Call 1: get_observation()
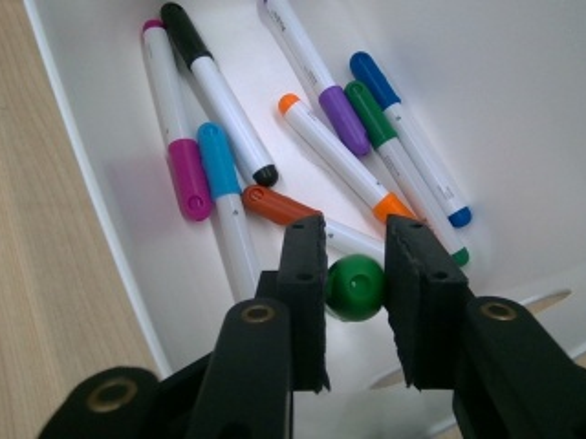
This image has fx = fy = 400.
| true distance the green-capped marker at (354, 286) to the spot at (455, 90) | 17.7 cm |
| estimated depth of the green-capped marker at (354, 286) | 9.4 cm |
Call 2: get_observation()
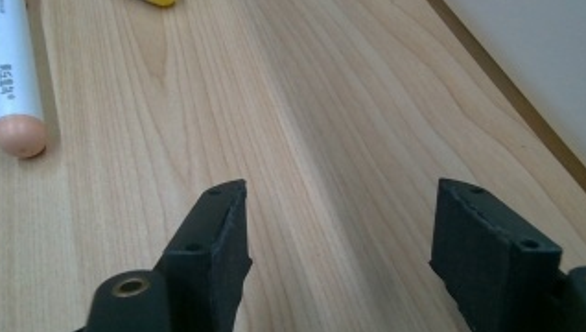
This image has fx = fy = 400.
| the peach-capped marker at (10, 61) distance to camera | 15.2 cm |
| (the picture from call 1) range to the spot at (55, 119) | 24.9 cm |
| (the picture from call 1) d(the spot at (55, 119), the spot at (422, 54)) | 22.5 cm |
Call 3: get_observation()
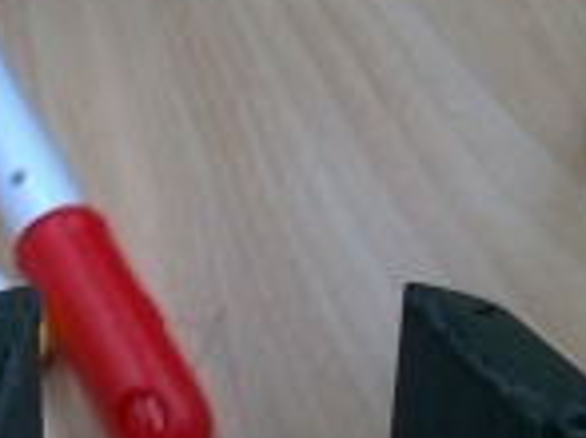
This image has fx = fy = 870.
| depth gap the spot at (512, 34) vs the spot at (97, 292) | 8.3 cm |
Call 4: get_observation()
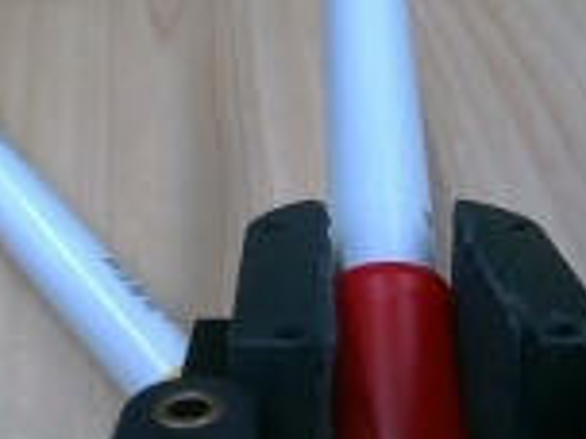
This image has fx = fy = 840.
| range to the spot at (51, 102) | 19.7 cm |
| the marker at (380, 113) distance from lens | 14.1 cm |
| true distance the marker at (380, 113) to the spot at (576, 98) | 8.8 cm |
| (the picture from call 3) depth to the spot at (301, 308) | 15.6 cm |
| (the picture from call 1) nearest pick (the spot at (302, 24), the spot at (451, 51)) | the spot at (451, 51) |
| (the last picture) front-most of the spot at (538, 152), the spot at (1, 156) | the spot at (1, 156) |
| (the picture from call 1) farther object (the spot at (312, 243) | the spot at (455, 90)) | the spot at (455, 90) |
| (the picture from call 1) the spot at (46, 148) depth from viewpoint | 24.3 cm |
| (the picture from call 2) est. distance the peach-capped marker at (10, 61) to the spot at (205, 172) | 8.5 cm |
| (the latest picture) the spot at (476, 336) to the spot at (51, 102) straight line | 13.8 cm |
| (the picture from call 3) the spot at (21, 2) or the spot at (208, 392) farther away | the spot at (21, 2) |
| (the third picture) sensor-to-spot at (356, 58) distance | 20.1 cm |
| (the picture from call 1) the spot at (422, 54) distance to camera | 23.7 cm |
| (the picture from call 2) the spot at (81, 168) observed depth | 14.2 cm |
